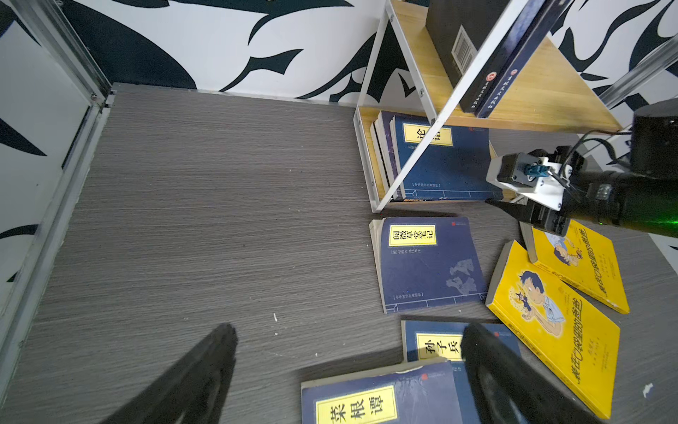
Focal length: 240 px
Input: Judging by the image, which way, down or up, should the navy book at (429, 274) go to reach the wooden board at (549, 100)?
Output: up
Input: Are my jaws positioned on the left of the navy book at (429, 274)? Reply YES or NO.
Output: YES
Input: If the robot picked up the wooden board at (549, 100), which horizontal direction would it need to carry it to reach the navy book at (429, 274)?
Output: left
Input: Is advancing the gripper 20 cm enough to take its fingertips past the wooden board at (549, 100)? Reply YES or NO.
Output: NO
Input: Would the fingertips go beyond being level with the navy book at (429, 274) if the gripper moved 10 cm the way it points? Reply YES or NO.
Output: NO
